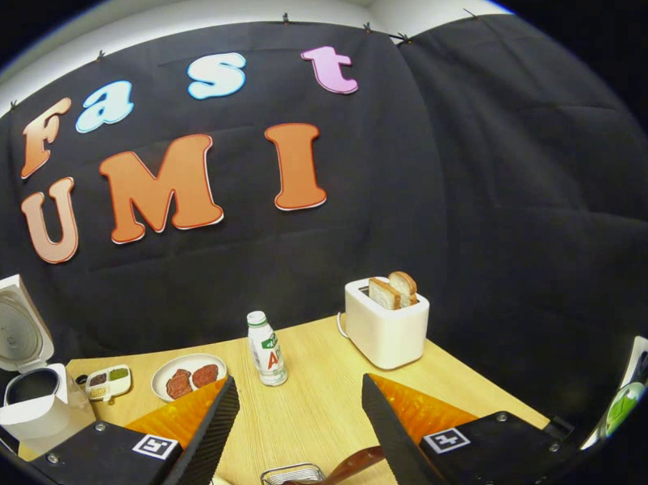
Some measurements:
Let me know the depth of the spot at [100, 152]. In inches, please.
20.7 inches.
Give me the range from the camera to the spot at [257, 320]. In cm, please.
42.4 centimeters.
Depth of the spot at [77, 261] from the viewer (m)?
0.547 meters.
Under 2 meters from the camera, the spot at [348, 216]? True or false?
True.
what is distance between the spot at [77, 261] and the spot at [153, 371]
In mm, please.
486 millimeters.
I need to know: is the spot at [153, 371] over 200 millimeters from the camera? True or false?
True.
